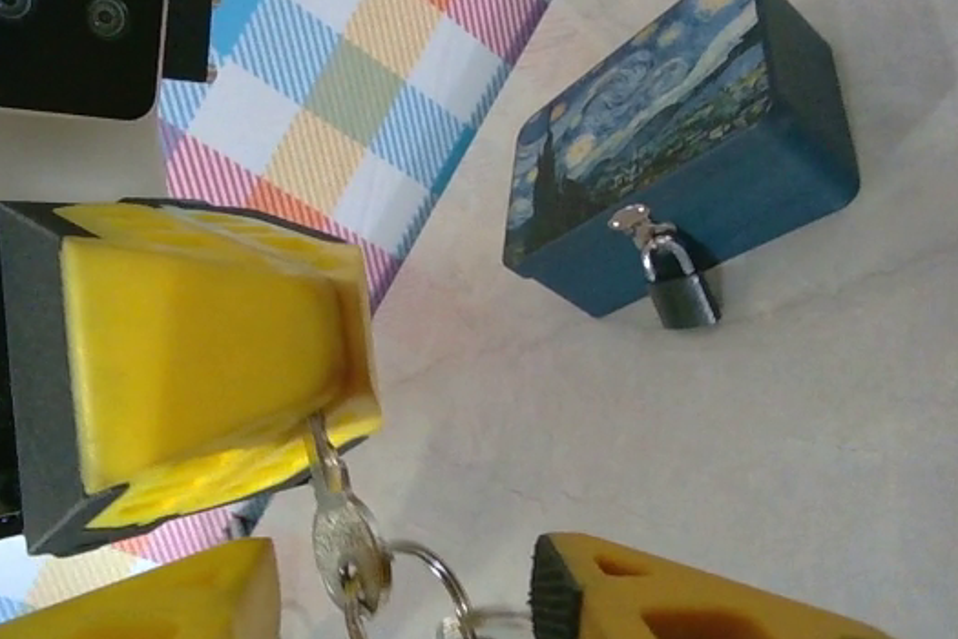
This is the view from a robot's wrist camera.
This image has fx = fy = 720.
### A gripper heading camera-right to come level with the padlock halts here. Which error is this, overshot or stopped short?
Stopped short.

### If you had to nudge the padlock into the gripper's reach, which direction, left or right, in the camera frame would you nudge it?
Left.

